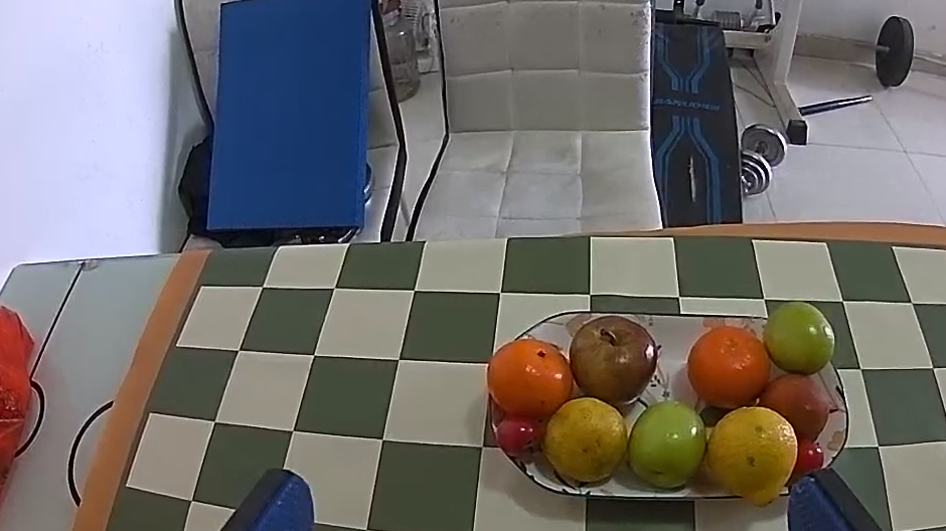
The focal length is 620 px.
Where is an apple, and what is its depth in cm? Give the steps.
Position in the image: (612, 352)
Edges: (570, 344), (653, 373)
Size in pixels = √((653 - 570)² + (373 - 344)²) = 88 px
True size ≈ 6.3 cm
Depth = focal length × true size / size in pixels = 620 × 6.3 / 88 = 44.4 cm
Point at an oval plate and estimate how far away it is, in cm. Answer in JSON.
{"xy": [673, 334], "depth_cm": 49.2}
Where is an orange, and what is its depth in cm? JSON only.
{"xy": [730, 366], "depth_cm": 43.2}
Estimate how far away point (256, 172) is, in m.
0.967
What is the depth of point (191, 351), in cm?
51.4
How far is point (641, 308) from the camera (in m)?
0.532
